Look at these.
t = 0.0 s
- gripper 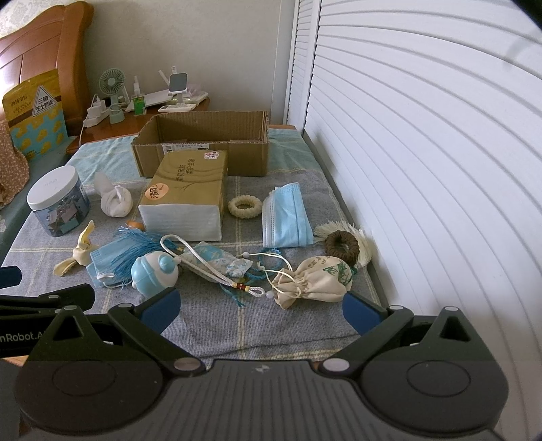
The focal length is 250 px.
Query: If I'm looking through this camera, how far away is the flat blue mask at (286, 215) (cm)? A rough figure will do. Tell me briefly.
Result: About 31 centimetres from the camera.
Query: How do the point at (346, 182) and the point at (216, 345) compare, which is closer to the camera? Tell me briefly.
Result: The point at (216, 345), by the look of it.
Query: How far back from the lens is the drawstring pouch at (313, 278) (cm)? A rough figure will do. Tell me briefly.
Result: Estimated at 23 centimetres.
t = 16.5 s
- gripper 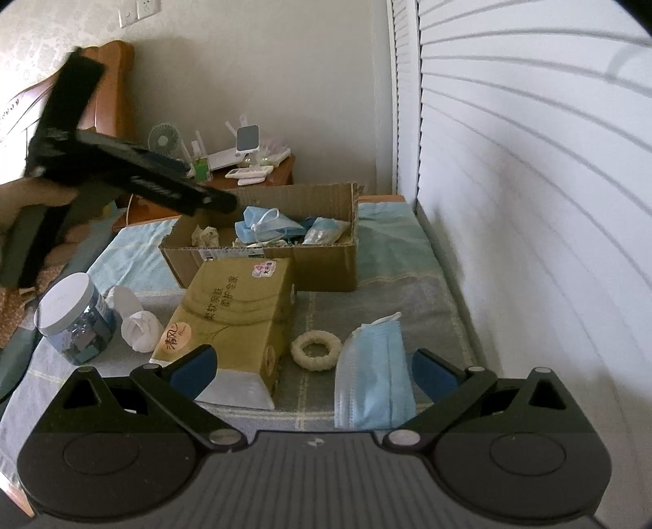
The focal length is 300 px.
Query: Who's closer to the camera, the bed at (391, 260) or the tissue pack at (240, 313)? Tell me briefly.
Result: Should be the tissue pack.
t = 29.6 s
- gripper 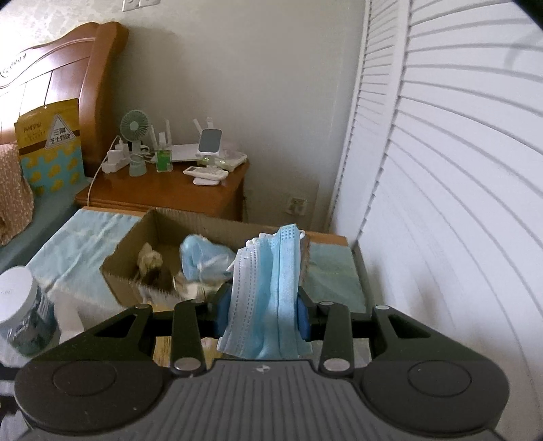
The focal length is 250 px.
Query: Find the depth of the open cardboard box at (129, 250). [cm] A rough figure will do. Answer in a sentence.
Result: The depth is 30 centimetres.
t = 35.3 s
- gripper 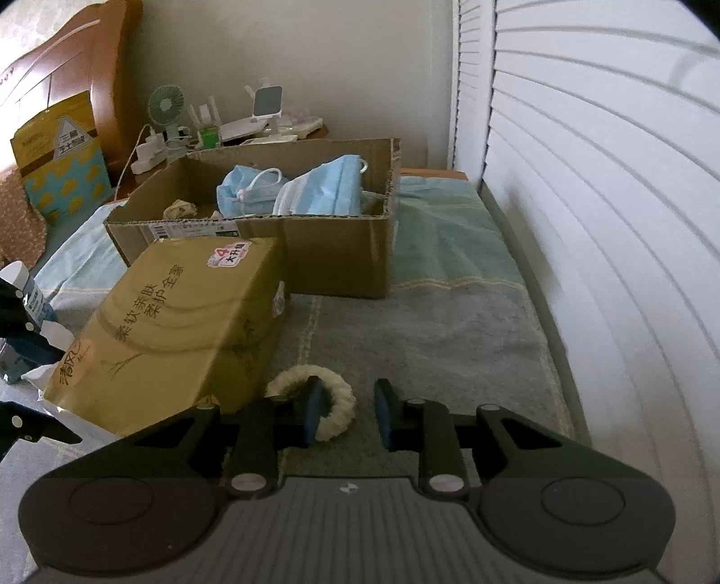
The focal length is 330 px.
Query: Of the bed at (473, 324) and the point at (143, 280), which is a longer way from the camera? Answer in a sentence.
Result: The farther one is the bed at (473, 324).
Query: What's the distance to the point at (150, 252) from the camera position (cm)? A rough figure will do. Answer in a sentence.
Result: I'd say 19 centimetres.
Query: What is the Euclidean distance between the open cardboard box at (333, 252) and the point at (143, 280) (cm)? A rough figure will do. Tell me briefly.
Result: Straight line: 11 centimetres.
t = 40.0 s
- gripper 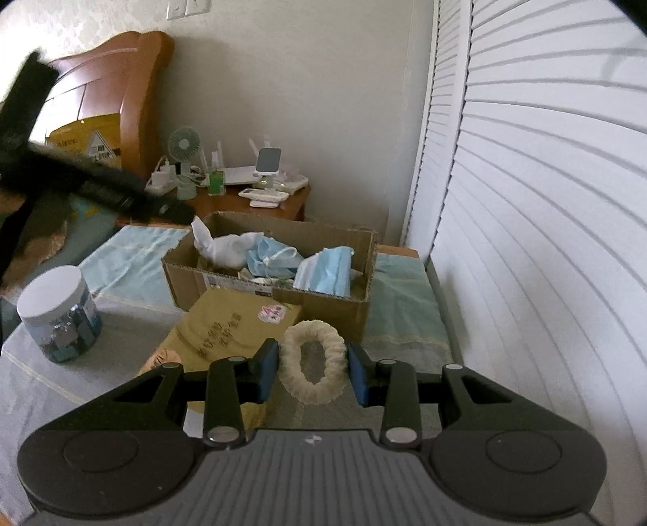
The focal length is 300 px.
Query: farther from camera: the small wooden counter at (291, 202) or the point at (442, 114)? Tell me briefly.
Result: Probably the small wooden counter at (291, 202).
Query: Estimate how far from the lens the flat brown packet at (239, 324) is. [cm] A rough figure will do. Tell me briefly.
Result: Somewhere near 24 centimetres.
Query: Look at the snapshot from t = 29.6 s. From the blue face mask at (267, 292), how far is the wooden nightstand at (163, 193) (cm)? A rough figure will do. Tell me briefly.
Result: About 61 centimetres, straight-line.
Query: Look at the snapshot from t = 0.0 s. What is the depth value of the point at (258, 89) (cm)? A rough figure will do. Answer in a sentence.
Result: Its depth is about 98 centimetres.
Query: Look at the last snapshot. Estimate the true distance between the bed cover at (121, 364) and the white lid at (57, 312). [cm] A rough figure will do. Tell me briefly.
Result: Straight line: 9 centimetres.
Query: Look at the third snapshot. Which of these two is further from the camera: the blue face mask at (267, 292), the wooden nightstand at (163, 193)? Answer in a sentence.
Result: It would be the wooden nightstand.
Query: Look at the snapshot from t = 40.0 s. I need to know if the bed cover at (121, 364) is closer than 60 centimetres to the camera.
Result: Yes.
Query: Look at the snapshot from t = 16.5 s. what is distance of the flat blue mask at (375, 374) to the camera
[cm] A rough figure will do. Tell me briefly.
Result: Roughly 22 centimetres from the viewpoint.
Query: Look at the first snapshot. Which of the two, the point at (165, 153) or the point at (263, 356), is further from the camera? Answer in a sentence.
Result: The point at (165, 153) is further.
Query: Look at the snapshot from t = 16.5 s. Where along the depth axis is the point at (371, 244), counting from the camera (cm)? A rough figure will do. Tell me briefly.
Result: Roughly 39 centimetres.
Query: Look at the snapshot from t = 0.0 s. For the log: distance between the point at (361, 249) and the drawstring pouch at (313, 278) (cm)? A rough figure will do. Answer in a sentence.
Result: It comes to 10 centimetres.
